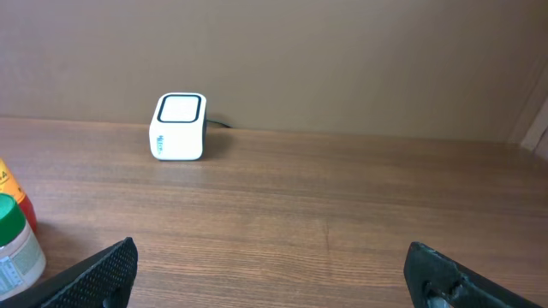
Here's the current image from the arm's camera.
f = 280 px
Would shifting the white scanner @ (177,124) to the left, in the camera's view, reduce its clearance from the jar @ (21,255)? Yes.
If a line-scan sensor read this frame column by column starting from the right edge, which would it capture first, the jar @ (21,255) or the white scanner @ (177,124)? The white scanner.
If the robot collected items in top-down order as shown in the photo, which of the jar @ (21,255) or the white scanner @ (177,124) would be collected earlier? The white scanner.
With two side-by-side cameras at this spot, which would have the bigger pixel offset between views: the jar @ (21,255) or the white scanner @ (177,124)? The jar.
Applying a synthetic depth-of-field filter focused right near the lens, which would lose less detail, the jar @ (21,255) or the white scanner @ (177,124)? The jar.
